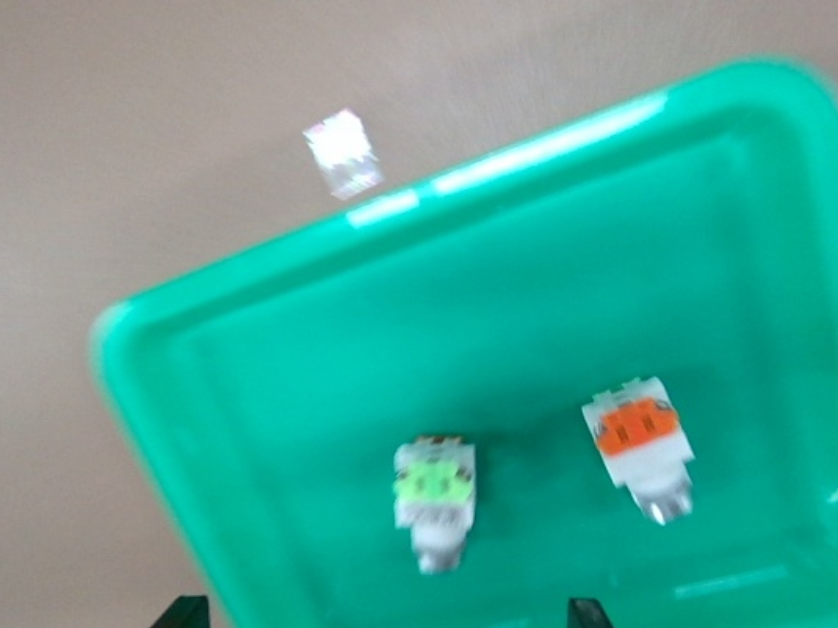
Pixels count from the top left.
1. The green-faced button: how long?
0.067 m.
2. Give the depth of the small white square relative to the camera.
0.271 m.
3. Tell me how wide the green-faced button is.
0.038 m.
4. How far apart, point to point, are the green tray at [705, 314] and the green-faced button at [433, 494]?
0.149 m.
